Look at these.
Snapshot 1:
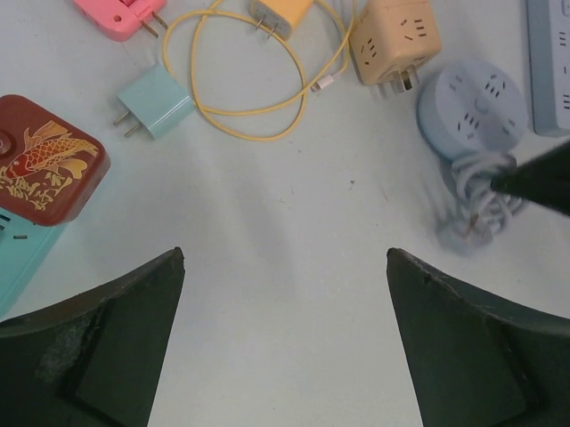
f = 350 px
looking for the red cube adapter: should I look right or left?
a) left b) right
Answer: a
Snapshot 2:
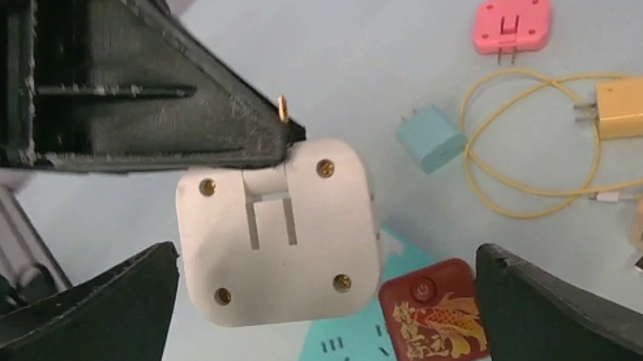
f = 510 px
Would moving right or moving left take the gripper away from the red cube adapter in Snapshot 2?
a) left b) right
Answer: a
